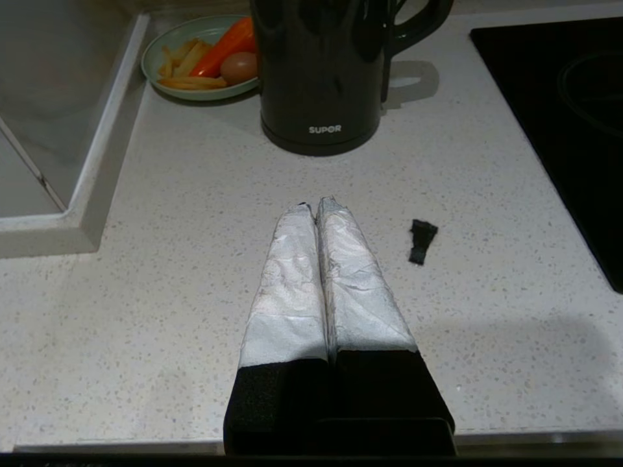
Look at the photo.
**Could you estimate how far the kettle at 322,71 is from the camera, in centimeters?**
40.8 centimeters, roughly.

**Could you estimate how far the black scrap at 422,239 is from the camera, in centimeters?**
41.2 centimeters, roughly.

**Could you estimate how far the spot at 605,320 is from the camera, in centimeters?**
36.2 centimeters, roughly.

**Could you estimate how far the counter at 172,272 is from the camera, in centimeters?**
39.2 centimeters, roughly.

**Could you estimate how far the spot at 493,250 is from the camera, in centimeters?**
40.5 centimeters, roughly.

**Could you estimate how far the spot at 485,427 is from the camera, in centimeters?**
31.3 centimeters, roughly.

